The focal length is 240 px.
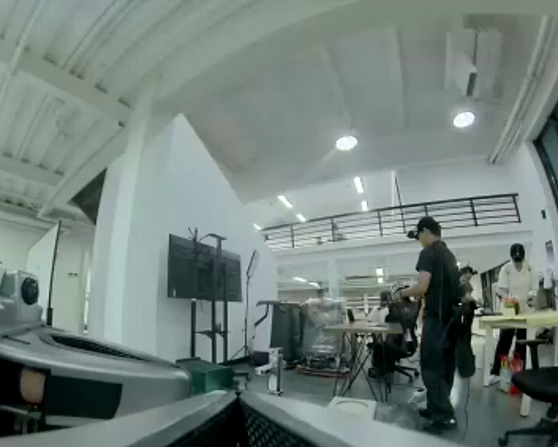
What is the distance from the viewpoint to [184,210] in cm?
260.7

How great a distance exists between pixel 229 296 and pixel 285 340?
3.506ft

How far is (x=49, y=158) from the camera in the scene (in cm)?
199.2

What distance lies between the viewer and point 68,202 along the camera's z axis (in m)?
2.571

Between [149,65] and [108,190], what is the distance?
1152 millimetres

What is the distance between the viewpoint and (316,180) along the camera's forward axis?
699.0 centimetres

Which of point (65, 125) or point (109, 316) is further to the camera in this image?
point (65, 125)

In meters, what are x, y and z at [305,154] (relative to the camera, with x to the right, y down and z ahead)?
(0.721, -1.842, 6.433)

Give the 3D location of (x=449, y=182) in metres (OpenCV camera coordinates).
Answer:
(4.275, -1.162, 5.606)

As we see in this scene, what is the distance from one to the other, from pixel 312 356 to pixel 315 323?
491 mm

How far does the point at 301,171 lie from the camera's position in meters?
7.008

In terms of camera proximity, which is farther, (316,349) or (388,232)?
(388,232)

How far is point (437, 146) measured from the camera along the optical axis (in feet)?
18.320

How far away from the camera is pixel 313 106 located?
5.183m

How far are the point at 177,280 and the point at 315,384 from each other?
6.304ft

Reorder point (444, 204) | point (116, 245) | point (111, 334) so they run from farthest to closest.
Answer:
point (444, 204), point (116, 245), point (111, 334)

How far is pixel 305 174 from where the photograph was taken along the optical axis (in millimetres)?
7066

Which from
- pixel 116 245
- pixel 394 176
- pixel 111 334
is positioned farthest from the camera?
pixel 394 176

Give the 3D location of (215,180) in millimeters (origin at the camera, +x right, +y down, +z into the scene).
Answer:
(-891, -631, 3388)

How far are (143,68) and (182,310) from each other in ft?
7.161

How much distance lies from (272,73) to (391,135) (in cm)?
334.7

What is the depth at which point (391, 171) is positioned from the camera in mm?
6606

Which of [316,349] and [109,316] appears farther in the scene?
[316,349]
